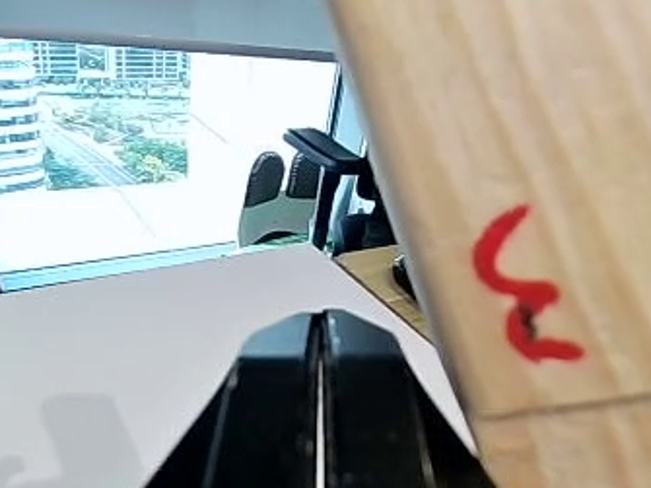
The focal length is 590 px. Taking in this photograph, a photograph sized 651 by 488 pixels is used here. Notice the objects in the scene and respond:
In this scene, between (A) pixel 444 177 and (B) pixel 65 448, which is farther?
(B) pixel 65 448

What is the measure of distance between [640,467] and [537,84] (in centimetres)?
5.1

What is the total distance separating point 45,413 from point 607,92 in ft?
1.370

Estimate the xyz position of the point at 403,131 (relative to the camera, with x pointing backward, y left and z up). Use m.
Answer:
(-0.080, -0.010, 0.015)

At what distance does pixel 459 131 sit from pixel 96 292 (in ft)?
1.676

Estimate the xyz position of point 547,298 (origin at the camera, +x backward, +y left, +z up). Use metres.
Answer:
(-0.075, -0.028, -0.007)

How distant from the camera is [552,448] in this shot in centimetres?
7.3

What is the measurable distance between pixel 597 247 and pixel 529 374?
1.8cm

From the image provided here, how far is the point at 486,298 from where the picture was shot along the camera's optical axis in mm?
77

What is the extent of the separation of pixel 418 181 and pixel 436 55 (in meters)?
0.017

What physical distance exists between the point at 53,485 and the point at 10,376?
0.111 meters

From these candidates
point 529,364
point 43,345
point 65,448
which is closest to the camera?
point 529,364

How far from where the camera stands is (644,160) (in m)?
0.076

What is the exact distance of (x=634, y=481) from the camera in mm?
72

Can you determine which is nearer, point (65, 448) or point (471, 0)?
point (471, 0)

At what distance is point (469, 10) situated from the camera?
0.081 metres

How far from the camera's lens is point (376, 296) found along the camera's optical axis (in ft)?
1.993

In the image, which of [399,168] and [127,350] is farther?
[127,350]

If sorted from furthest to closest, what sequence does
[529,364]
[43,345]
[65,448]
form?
[43,345] > [65,448] > [529,364]

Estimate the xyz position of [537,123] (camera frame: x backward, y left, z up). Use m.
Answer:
(-0.079, -0.028, 0.016)

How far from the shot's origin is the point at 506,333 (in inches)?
2.97

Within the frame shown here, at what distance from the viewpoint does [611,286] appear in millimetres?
74

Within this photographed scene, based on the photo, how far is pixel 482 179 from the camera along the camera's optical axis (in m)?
0.078
